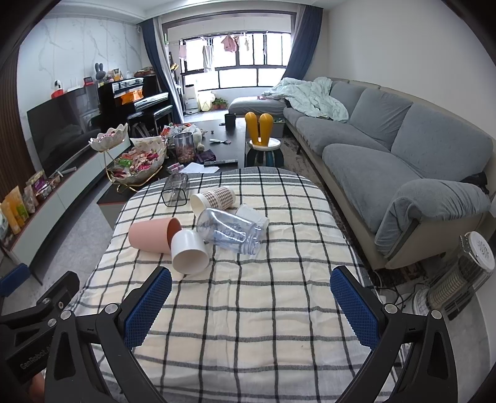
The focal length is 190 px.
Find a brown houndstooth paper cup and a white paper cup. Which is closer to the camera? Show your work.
Brown houndstooth paper cup: at (221, 197), depth ~ 42.9 cm
White paper cup: at (188, 251), depth ~ 30.1 cm
Comparison: 30.1 < 42.9
Closer to the camera: white paper cup
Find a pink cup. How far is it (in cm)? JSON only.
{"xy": [152, 235], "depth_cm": 33.1}
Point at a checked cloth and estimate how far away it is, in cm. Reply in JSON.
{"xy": [259, 328], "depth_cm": 25.7}
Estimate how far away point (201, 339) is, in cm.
24.0
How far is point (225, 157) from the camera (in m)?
0.92
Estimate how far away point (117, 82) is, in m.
1.55
